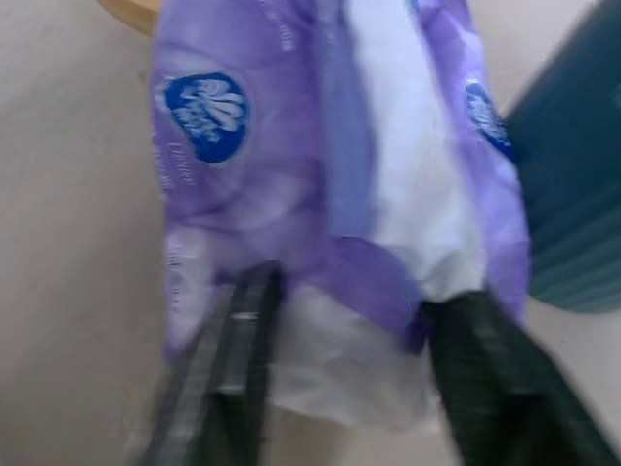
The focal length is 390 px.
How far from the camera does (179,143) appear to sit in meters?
0.103

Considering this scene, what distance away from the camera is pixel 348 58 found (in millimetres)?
84

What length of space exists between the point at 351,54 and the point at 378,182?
0.102ft

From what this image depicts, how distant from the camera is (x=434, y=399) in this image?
0.085m

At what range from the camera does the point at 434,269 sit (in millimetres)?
74

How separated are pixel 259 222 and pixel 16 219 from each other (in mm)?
80

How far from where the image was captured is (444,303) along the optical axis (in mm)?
78

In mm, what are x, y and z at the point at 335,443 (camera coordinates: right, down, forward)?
(6, 53, 96)

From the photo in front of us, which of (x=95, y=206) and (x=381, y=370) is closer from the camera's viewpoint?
(x=381, y=370)

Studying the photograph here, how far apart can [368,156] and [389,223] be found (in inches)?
0.58

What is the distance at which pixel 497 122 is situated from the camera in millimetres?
107

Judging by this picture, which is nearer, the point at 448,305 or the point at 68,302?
the point at 448,305

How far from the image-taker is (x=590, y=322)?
0.414 feet

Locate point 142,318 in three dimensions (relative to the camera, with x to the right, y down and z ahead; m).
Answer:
(-0.048, 0.024, 0.109)

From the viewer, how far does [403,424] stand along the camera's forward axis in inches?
3.43

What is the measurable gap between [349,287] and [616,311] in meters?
0.103

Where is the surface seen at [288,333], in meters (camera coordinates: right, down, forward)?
(-0.005, 0.023, 0.088)

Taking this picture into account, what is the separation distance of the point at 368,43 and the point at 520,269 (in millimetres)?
65

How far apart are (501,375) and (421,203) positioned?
33 millimetres

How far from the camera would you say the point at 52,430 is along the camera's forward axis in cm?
9.5

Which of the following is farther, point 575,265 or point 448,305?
point 575,265
